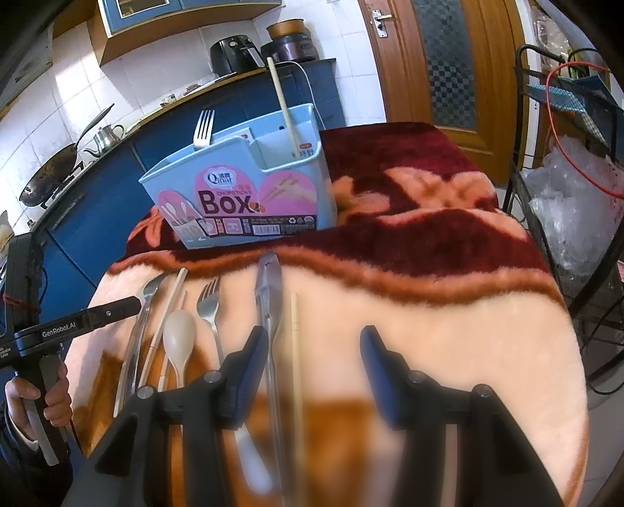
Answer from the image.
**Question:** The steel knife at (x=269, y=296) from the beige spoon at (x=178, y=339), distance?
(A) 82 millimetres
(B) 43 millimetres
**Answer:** (A) 82 millimetres

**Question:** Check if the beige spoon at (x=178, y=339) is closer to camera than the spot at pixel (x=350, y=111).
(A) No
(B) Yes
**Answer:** (B) Yes

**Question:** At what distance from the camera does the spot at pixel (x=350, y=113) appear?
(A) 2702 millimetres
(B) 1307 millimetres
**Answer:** (B) 1307 millimetres

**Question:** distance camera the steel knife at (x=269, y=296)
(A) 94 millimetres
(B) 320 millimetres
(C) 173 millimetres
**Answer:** (C) 173 millimetres

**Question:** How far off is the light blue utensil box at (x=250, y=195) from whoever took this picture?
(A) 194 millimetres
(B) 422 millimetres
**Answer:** (A) 194 millimetres

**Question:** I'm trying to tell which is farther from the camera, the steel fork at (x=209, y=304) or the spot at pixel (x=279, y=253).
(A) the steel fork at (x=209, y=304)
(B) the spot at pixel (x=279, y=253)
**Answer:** (B) the spot at pixel (x=279, y=253)

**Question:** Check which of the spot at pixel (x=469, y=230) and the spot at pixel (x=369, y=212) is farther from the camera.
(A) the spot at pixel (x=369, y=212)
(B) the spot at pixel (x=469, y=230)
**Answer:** (A) the spot at pixel (x=369, y=212)

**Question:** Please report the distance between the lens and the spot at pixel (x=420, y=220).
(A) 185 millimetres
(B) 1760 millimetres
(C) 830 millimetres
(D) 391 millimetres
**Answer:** (A) 185 millimetres

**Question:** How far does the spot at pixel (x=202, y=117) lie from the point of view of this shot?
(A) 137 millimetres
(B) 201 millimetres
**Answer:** (B) 201 millimetres

